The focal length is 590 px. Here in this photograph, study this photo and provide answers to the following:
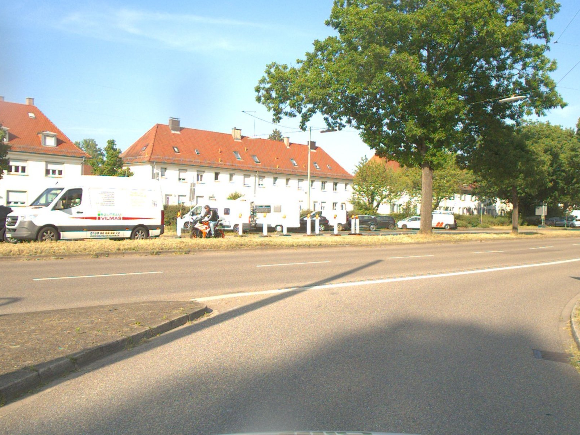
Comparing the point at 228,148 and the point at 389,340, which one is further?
the point at 228,148

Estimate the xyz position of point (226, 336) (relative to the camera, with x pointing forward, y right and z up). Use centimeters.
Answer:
(726, -79, -141)

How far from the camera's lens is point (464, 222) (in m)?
77.5

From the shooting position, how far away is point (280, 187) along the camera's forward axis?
78.6 meters

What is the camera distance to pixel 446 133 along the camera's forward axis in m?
29.5

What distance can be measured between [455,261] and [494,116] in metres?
17.2

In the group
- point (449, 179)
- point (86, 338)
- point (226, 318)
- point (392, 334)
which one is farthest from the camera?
point (449, 179)

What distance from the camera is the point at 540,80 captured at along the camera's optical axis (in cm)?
2881

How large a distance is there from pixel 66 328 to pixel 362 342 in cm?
358

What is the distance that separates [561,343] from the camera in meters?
7.76

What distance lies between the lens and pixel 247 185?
74824 millimetres

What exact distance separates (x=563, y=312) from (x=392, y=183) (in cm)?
6138

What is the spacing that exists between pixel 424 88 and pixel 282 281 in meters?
20.8

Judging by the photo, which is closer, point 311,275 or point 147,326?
point 147,326

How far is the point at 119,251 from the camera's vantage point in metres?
17.4

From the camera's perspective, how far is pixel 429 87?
29.9 metres

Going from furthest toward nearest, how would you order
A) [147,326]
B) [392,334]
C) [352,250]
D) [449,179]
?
[449,179]
[352,250]
[392,334]
[147,326]

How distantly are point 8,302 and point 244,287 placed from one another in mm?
4318

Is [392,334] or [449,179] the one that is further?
[449,179]

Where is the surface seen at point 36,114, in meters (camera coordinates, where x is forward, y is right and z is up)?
(60.10, -25.95, 10.03)

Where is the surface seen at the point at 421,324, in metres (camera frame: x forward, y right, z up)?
(8.64, 1.94, -1.51)

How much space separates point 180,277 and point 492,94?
2372cm

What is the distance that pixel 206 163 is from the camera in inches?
2757
